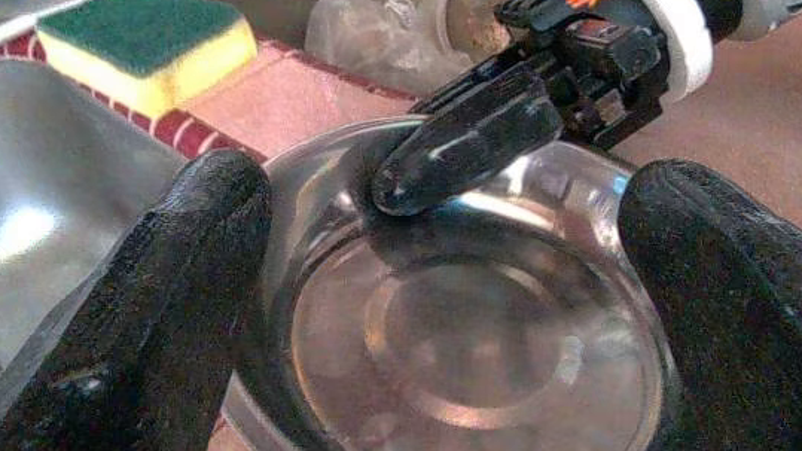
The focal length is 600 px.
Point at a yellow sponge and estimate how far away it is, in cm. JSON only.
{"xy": [149, 43], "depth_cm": 29.1}
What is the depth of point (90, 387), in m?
0.06
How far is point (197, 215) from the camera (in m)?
0.08
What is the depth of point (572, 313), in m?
0.17
